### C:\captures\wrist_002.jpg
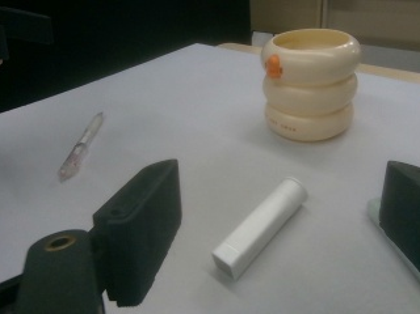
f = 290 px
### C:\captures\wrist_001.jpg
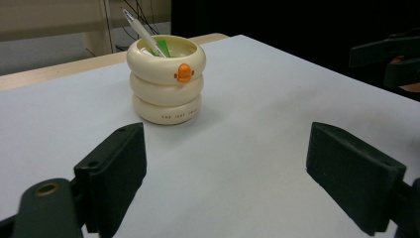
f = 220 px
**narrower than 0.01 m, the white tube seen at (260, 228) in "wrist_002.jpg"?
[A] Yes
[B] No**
[B] No

